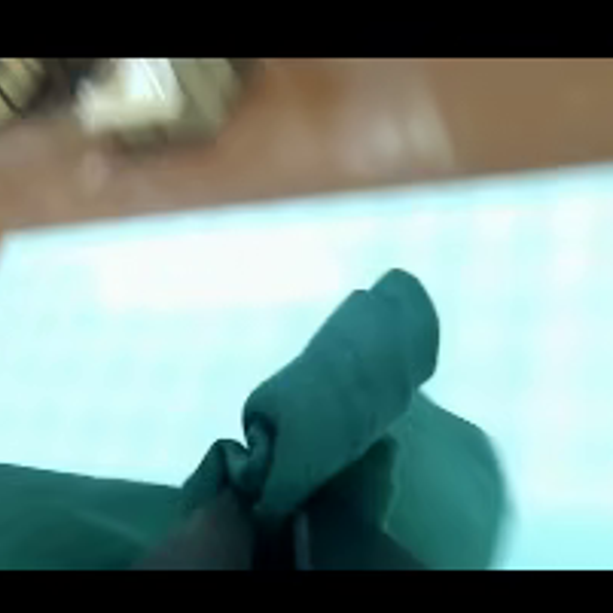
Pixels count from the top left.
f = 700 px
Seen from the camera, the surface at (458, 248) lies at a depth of 28 in.
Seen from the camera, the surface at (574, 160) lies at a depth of 28 in.
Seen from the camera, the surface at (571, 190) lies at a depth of 28 in.
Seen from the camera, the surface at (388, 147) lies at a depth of 32 in.
